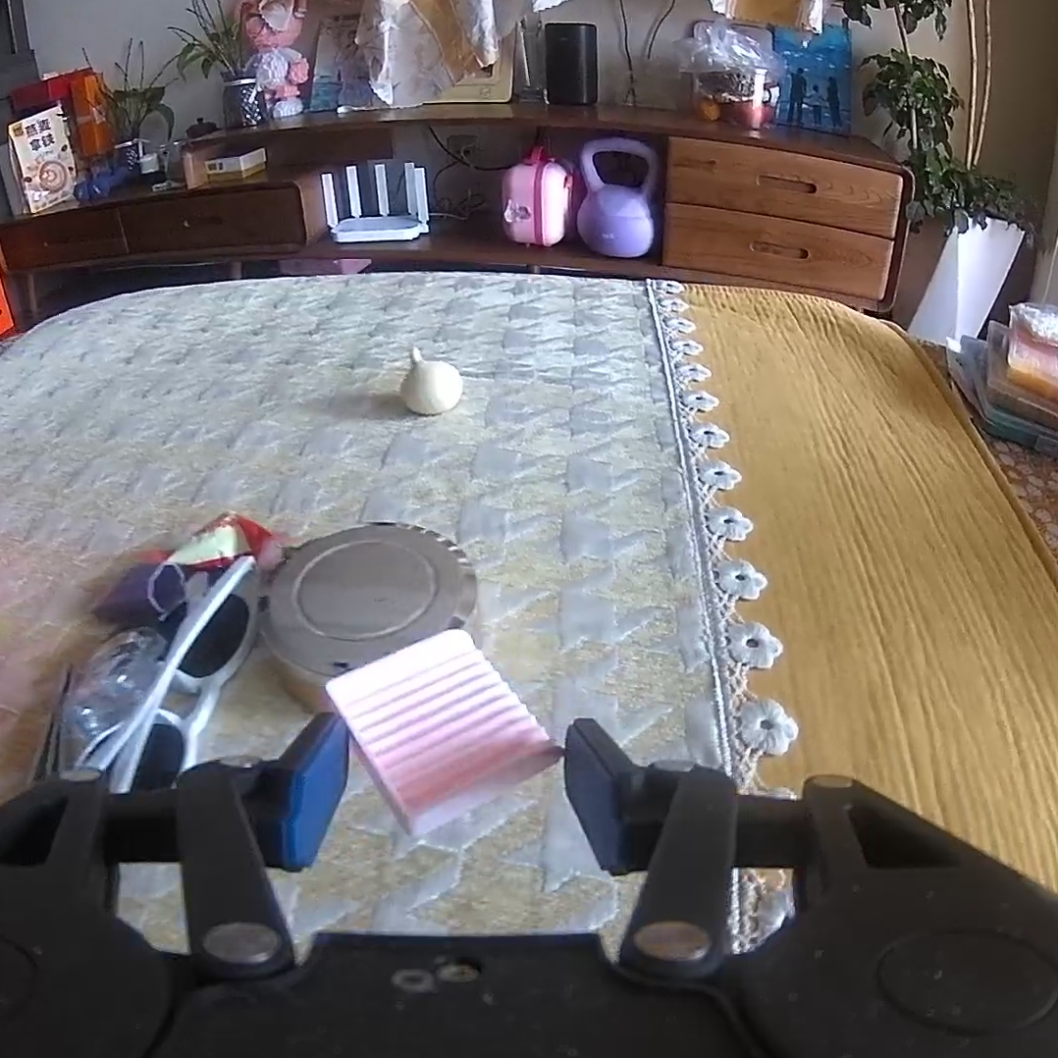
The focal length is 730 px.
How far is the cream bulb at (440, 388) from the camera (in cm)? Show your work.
Actual size ≈ 3.1 cm
Edges: (405, 378), (462, 395)
Size in the image = √((462 − 405)² + (395 − 378)²) = 59 px
Distance = focal length × actual size / size in the image = 730 × 3.1 / 59 = 38.4 cm
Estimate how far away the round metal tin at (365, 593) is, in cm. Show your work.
Actual size ≈ 7.5 cm
Edges: (268, 650), (454, 542)
Size in the image = √((454 − 268)² + (650 − 542)²) = 215 px
Distance = focal length × actual size / size in the image = 730 × 7.5 / 215 = 25.5 cm
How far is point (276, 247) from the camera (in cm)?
167.3
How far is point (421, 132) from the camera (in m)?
1.632
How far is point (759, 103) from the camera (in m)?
1.241
